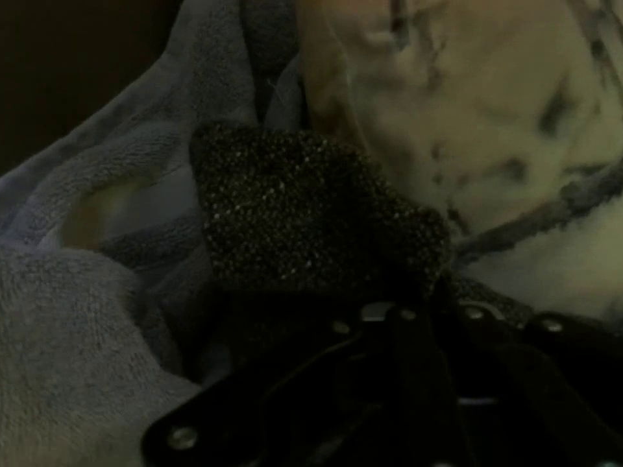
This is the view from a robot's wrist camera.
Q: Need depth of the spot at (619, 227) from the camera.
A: 22.6 cm
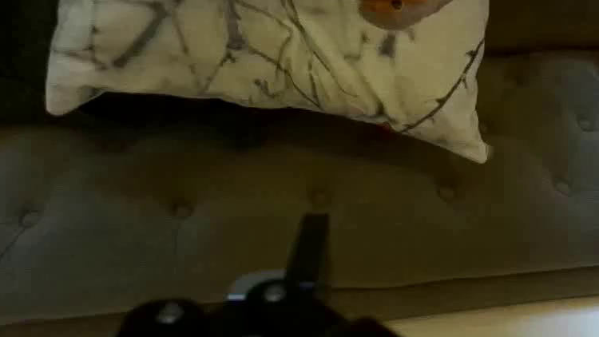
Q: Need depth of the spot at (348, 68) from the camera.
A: 57.5 cm
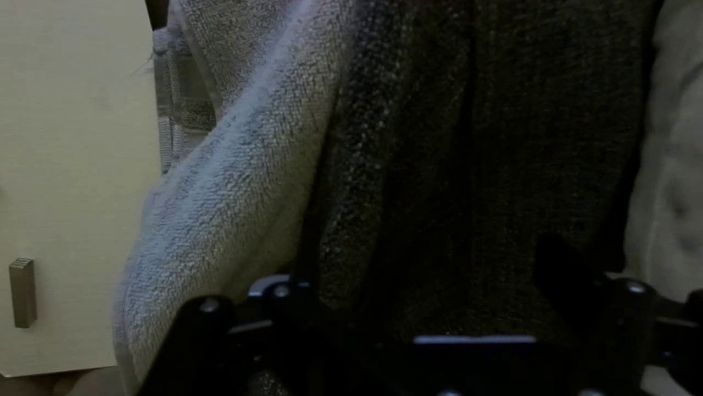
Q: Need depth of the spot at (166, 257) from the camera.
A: 17.7 cm
